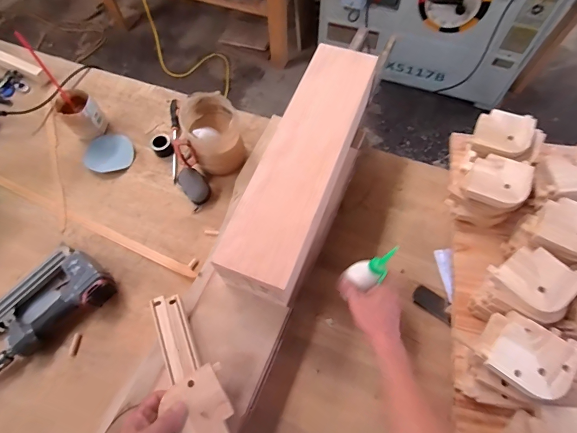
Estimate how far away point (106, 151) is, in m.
0.84
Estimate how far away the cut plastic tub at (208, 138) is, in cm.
78.2
